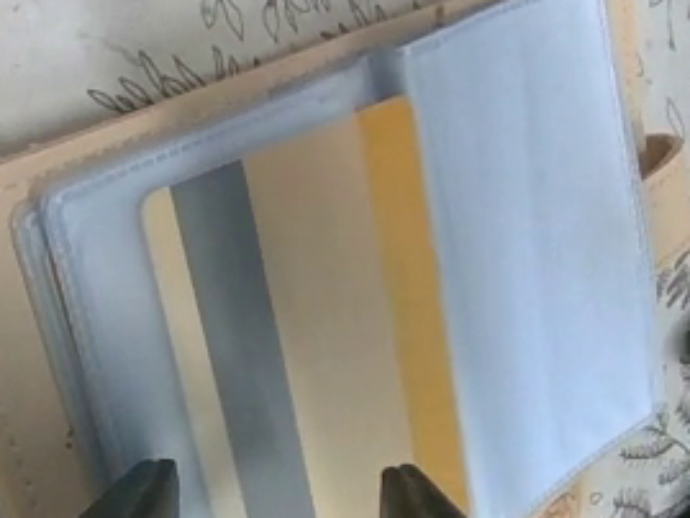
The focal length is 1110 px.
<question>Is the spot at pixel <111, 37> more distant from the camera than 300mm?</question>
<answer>no</answer>
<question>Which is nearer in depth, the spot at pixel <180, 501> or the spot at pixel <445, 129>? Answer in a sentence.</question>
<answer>Looking at the spot at pixel <180, 501> and the spot at pixel <445, 129>, the camera sits closer to the spot at pixel <180, 501>.</answer>
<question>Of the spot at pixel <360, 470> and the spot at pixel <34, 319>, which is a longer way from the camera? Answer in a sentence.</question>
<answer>Of the spot at pixel <360, 470> and the spot at pixel <34, 319>, the more distant from the viewpoint is the spot at pixel <360, 470>.</answer>
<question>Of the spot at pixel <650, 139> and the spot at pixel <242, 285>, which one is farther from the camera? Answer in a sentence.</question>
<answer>Out of the spot at pixel <242, 285> and the spot at pixel <650, 139>, the one further from the camera is the spot at pixel <650, 139>.</answer>
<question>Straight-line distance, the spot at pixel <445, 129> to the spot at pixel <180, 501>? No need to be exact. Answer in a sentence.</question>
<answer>The actual distance between the spot at pixel <445, 129> and the spot at pixel <180, 501> is close to 79mm.</answer>
